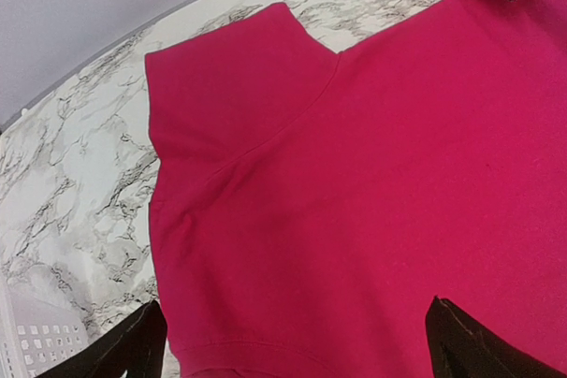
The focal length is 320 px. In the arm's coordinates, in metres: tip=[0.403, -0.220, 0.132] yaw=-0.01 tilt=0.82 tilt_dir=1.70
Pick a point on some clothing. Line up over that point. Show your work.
Clothing: pixel (338, 190)
Spot straight below the gripper: (322, 300)
Offset right in the picture ≈ 0.014 m
Offset up in the picture ≈ 0.079 m
Picture right, in the arm's axes = (cos(yaw), sin(yaw)) = (cos(-0.01), sin(-0.01)) = (1.000, -0.010)
Picture up, in the arm's axes = (-sin(yaw), cos(yaw)) = (0.010, 1.000)
Move = offset right * picture right + offset up * picture up = 0.014 * (1.000, -0.010) + 0.079 * (0.010, 1.000) = (0.015, 0.079) m
Goal = tip + move = (0.403, -0.220) + (0.015, 0.079) = (0.418, -0.141) m
Length of the move = sqrt(0.015^2 + 0.079^2) = 0.080 m
Already lined up (within 0.02 m)? 0.080 >= 0.02, so no
